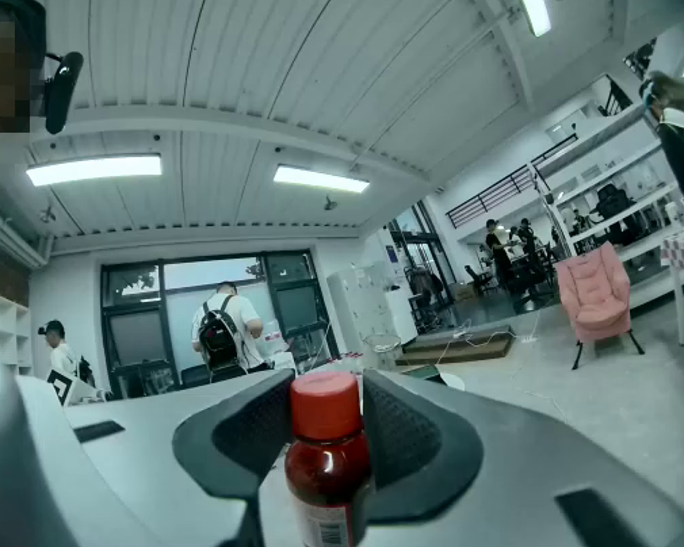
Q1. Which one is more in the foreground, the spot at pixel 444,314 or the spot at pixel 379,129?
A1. The spot at pixel 379,129

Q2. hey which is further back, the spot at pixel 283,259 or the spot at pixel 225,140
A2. The spot at pixel 283,259

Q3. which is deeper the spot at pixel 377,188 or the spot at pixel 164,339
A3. The spot at pixel 377,188

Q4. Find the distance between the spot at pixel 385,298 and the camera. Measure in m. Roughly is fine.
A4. 3.9 meters

